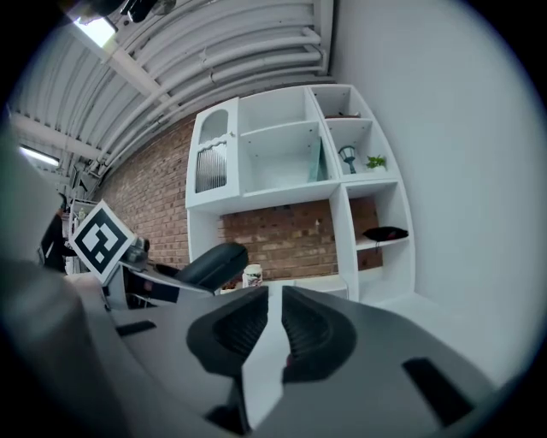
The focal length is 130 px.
The distance between the lens and the slipper at [385, 233] is 0.420 m.
Checking the surface at [288, 133] against the surface at [368, 212], the one with less depth is the surface at [288, 133].
When the surface at [338, 190] and the surface at [330, 198] are compared by camera distance, the farther is the surface at [330, 198].
Of the two, the surface at [383, 244] and the surface at [308, 218], the one nearest the camera is the surface at [383, 244].
The distance of the surface at [288, 133] from the slipper at [385, 233] is about 0.631 m.
The vector from the surface at [308, 218] to the surface at [383, 244] has a length of 0.430 m.
Measured from the camera, the surface at [199, 127] is 0.601 m away.
